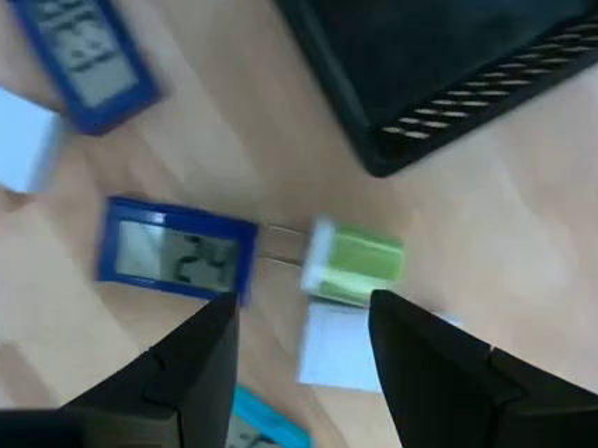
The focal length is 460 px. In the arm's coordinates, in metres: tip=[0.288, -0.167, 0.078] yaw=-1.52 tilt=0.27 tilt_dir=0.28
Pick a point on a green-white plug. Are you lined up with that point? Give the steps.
Green-white plug: pixel (351, 261)
Spot straight below the gripper: (310, 273)
Gap right in the picture ≈ 0.015 m
Gap up in the picture ≈ 0.004 m
Picture right, in the arm's axes = (cos(yaw), sin(yaw)) = (cos(-1.52), sin(-1.52)) = (0.051, -0.999)
Picture up, in the arm's axes = (-sin(yaw), cos(yaw)) = (0.999, 0.051)
Move = gap right · picture right + gap up · picture up = 0.015 · (0.051, -0.999) + 0.004 · (0.999, 0.051) = (0.005, -0.015) m
New position = tip + move = (0.288, -0.167) + (0.005, -0.015) = (0.293, -0.182) m
Distance to move = √(0.005² + (-0.015)²) = 0.016 m
Lined up (within 0.02 m)? 0.016 < 0.02, so yes
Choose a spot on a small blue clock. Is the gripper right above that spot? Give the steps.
Small blue clock: pixel (176, 252)
Spot straight below the gripper: (310, 273)
Gap right in the picture ≈ -0.056 m
Gap up in the picture ≈ 0.006 m
Picture right, in the arm's axes = (cos(yaw), sin(yaw)) = (cos(-1.52), sin(-1.52)) = (0.051, -0.999)
Picture up, in the arm's axes = (-sin(yaw), cos(yaw)) = (0.999, 0.051)
Move = gap right · picture right + gap up · picture up = -0.056 · (0.051, -0.999) + 0.006 · (0.999, 0.051) = (0.003, 0.056) m
New position = tip + move = (0.288, -0.167) + (0.003, 0.056) = (0.291, -0.111) m
Distance to move = √(0.003² + 0.056²) = 0.056 m
Lined up (within 0.02 m)? 0.056 ≥ 0.02, so no
